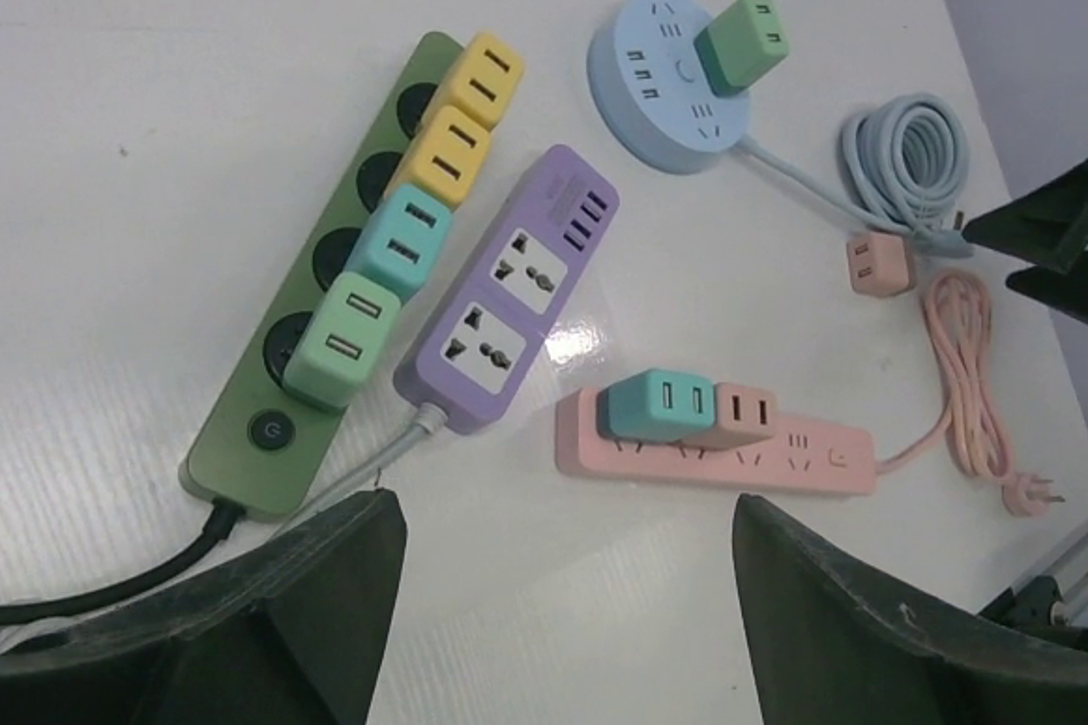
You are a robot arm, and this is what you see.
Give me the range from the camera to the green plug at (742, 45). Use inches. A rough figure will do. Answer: 17 in
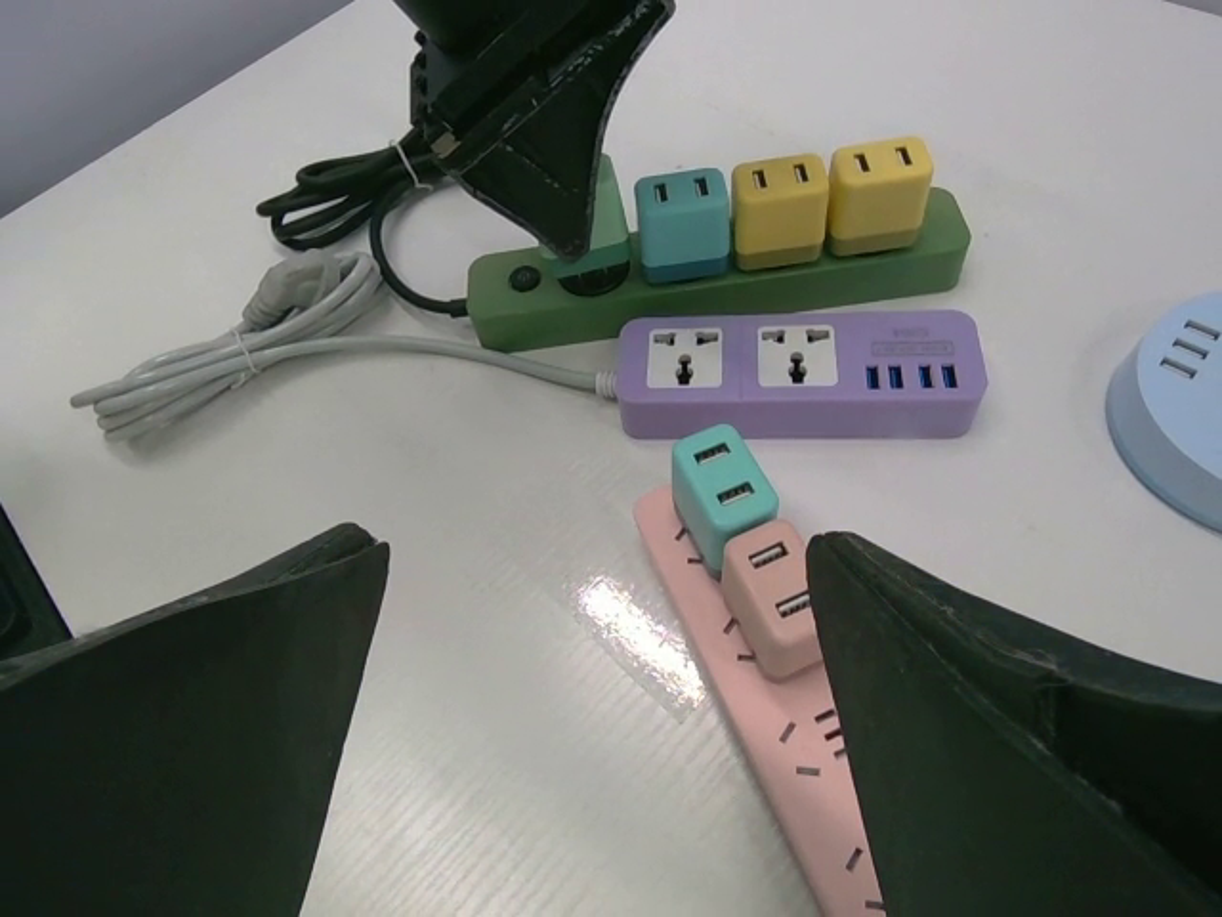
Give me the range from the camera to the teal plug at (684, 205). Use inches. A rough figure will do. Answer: 13 in
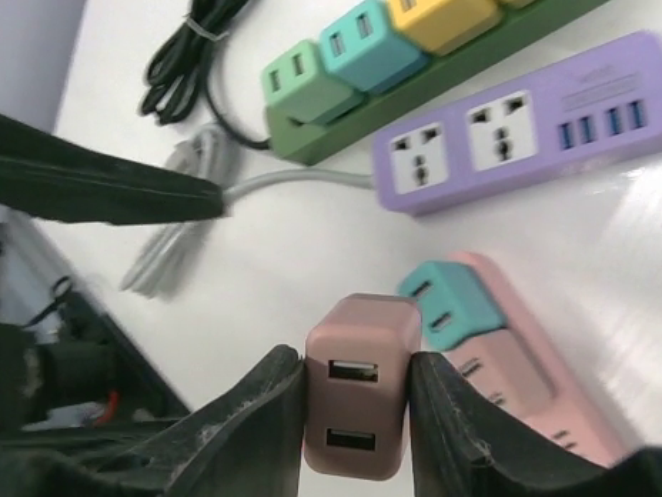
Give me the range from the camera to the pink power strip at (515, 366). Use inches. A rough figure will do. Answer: 10 in
